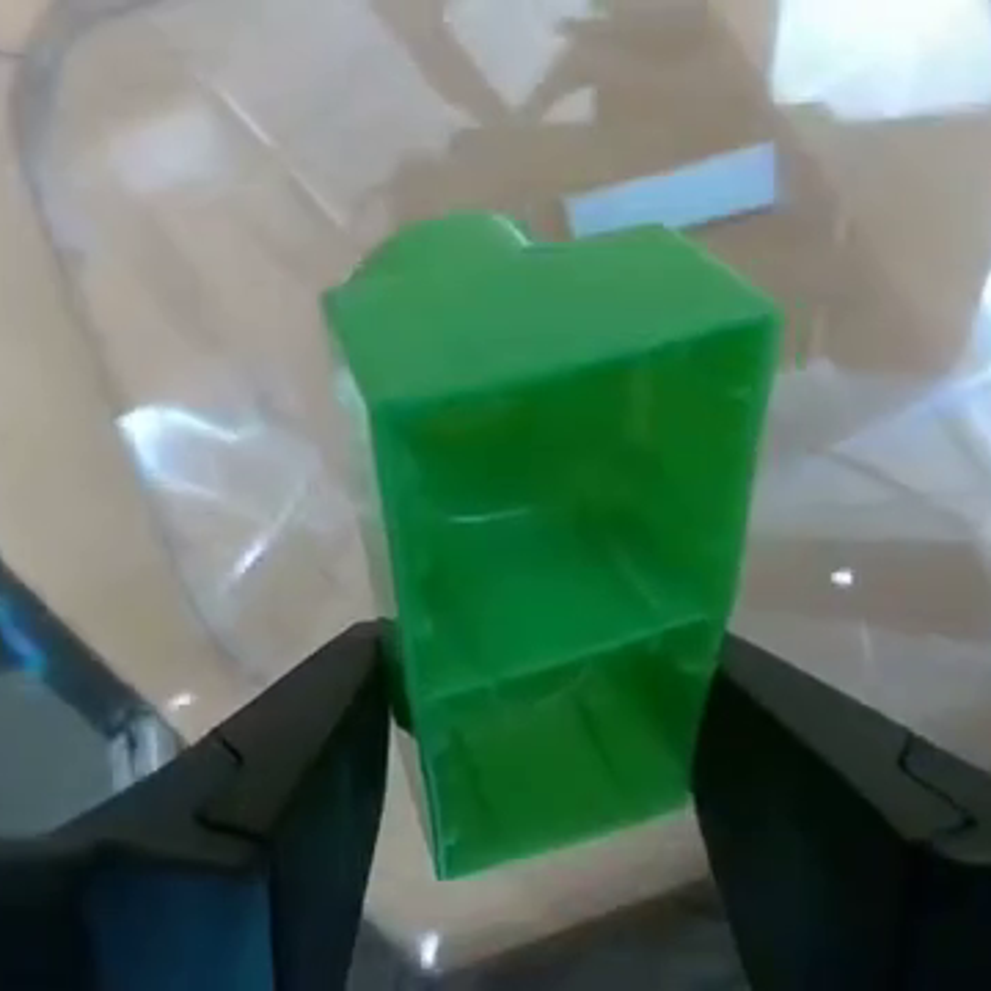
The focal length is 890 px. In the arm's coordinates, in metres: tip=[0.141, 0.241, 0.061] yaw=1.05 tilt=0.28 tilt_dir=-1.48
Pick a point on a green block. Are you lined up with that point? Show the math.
Green block: at (562, 361)
Going straight down, the gripper lands at: (538, 650)
Gap right in the picture ≈ 0.003 m
Gap up in the picture ≈ 0.047 m
Picture right, in the arm's axes = (cos(yaw), sin(yaw)) = (cos(1.05), sin(1.05)) = (0.498, 0.867)
Picture up, in the arm's axes = (-sin(yaw), cos(yaw)) = (-0.867, 0.498)
Move = gap right * picture right + gap up * picture up = 0.003 * (0.498, 0.867) + 0.047 * (-0.867, 0.498) = (-0.039, 0.026) m
New position = tip + move = (0.141, 0.241) + (-0.039, 0.026) = (0.102, 0.267) m
Distance to move = sqrt((-0.039)^2 + 0.026^2) = 0.047 m
Lined up (within 0.02 m)? 0.047 >= 0.02, so no
